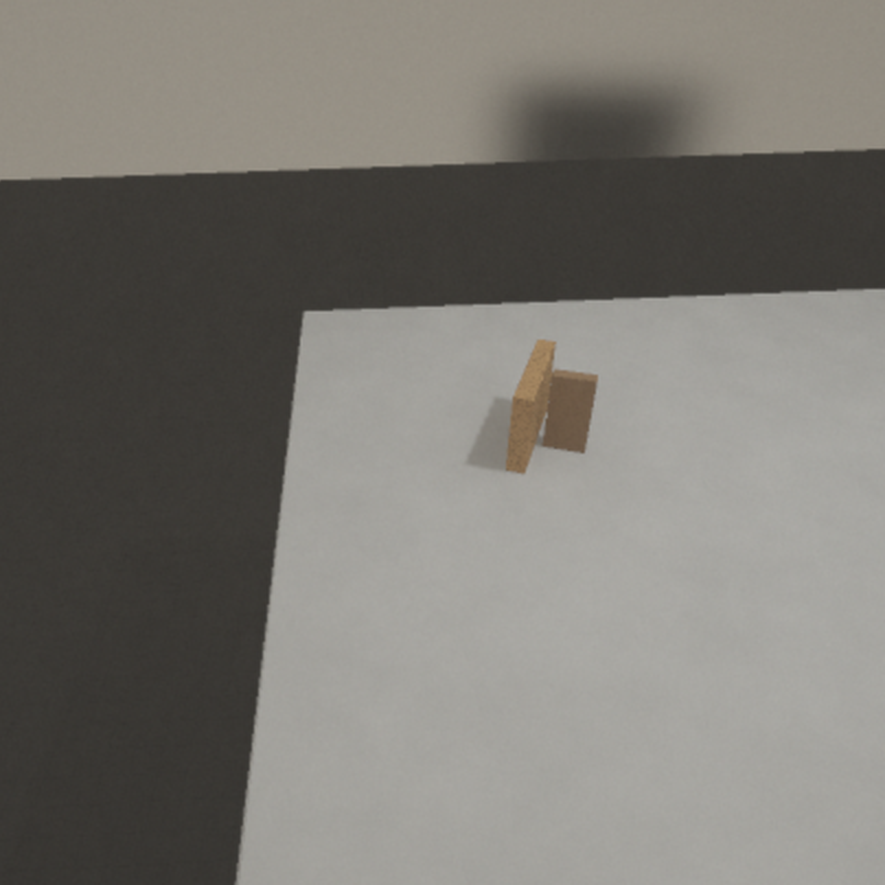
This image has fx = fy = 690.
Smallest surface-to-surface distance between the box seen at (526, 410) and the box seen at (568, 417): 6 mm
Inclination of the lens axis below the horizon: 36 degrees
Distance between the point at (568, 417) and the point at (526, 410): 65 mm
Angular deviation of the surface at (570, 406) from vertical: 0 degrees
